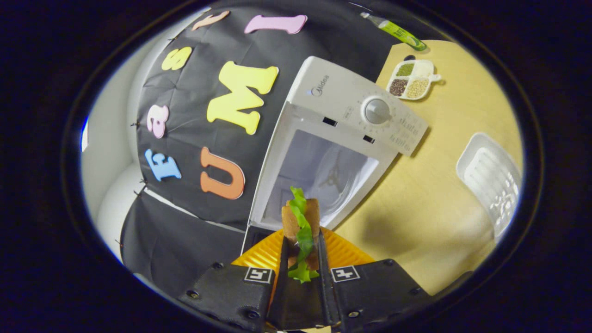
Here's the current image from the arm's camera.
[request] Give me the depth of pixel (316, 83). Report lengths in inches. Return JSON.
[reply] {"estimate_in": 5.8}
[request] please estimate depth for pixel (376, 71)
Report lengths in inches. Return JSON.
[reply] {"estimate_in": 17.5}
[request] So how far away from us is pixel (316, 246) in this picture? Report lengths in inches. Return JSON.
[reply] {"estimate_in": 4.1}
